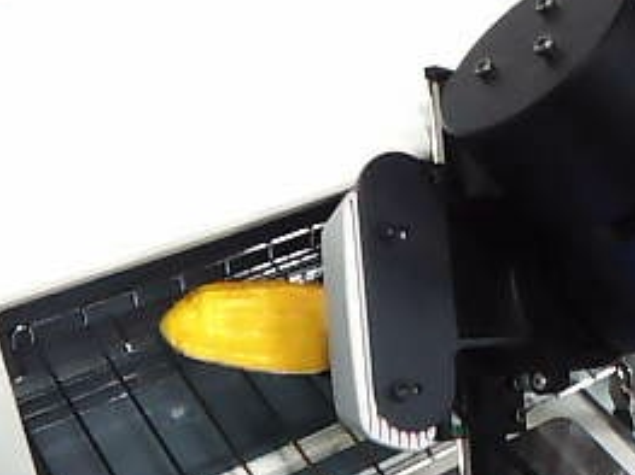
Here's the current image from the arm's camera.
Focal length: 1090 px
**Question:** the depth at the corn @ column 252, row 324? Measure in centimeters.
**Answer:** 35.3 cm

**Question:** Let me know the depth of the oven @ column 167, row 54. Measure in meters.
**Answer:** 0.450 m

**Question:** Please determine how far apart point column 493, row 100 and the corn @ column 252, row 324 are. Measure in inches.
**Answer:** 4.5 in

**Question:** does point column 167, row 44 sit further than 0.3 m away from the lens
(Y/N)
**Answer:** Y

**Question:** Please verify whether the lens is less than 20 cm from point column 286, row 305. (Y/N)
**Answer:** N

